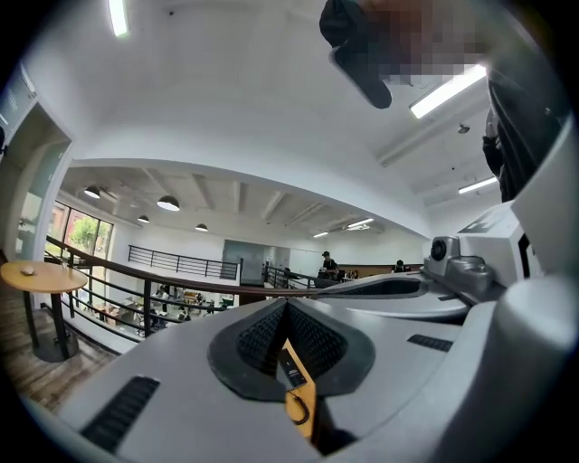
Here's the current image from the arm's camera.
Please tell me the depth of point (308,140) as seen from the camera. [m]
1.586m
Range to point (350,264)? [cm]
505.7cm
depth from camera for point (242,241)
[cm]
583.4cm
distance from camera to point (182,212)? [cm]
500.5cm
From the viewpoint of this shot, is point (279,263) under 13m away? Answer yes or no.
Yes
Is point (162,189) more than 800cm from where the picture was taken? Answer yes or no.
No
